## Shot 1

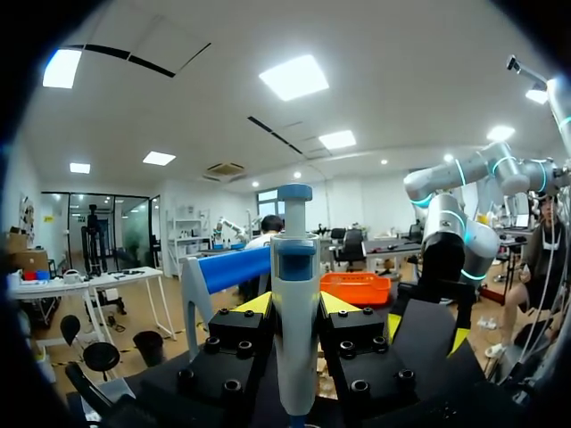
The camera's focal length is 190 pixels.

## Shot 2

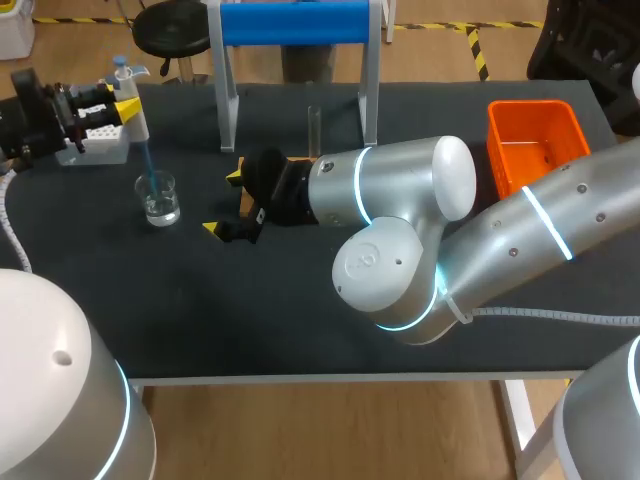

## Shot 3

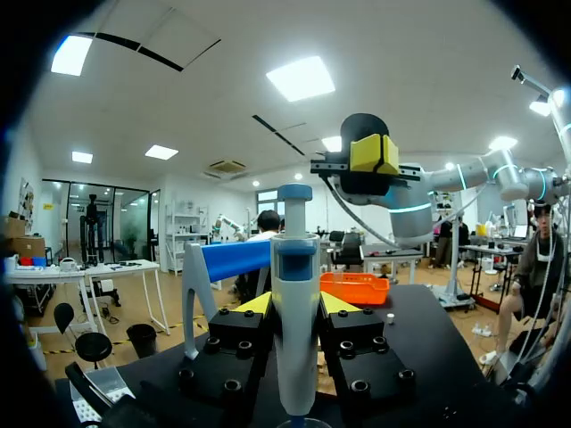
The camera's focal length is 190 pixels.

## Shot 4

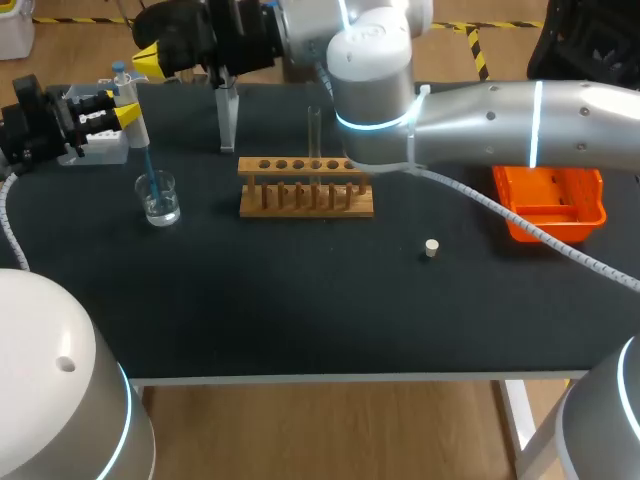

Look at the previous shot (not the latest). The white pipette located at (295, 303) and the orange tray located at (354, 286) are 0.6 m apart.
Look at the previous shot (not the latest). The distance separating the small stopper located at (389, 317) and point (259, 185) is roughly 5.7 m.
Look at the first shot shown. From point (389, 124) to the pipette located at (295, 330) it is 3.4 m.
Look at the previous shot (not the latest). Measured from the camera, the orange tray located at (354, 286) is 0.7 m away.
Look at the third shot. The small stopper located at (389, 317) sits 0.5 m from the camera.
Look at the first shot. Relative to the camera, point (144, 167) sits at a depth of 3.1 m.
